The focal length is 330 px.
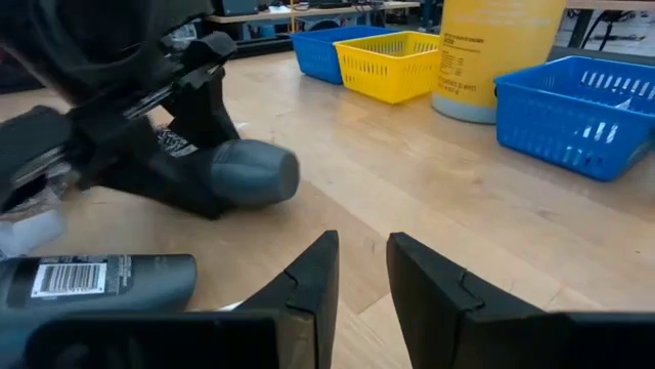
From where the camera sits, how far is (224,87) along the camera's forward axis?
0.472m

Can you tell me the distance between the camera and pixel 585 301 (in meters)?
0.155

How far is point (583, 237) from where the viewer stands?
0.194 meters

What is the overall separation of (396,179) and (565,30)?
9.957 ft

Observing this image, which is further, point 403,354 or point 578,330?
point 403,354

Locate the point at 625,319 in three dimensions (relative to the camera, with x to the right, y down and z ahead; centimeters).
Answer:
(3.1, 1.4, 3.5)

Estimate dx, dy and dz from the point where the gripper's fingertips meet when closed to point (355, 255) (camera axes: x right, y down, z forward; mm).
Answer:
(3, 19, 73)

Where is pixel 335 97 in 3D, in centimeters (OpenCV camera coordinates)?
(0.6, -11.3, 42.2)

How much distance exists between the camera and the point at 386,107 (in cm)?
39.0

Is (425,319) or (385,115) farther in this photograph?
(385,115)

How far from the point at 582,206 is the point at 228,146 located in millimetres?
233

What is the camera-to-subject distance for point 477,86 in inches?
12.68

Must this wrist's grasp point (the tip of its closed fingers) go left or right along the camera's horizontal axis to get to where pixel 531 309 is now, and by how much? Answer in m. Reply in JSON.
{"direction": "right", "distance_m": 0.026}

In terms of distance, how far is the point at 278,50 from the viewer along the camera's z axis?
693mm

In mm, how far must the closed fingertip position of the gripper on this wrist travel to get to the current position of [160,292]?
94

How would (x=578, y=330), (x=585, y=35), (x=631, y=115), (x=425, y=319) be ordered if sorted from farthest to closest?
1. (x=585, y=35)
2. (x=631, y=115)
3. (x=425, y=319)
4. (x=578, y=330)

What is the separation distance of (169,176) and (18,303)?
0.291 ft

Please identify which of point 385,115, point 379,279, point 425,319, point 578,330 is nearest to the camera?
point 578,330

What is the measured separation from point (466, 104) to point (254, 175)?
24.1 centimetres

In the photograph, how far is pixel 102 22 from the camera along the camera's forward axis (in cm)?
16.8

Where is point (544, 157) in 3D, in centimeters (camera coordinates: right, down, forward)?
(17.3, -2.4, 26.7)

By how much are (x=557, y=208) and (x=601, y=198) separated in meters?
0.039

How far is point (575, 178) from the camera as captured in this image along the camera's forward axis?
25.2 cm

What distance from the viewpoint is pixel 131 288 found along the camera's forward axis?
13.7 centimetres

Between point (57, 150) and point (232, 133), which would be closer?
point (57, 150)

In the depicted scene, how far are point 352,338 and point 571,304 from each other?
0.104m

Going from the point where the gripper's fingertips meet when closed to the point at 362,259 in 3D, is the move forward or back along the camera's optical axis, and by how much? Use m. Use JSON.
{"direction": "forward", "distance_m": 0.070}
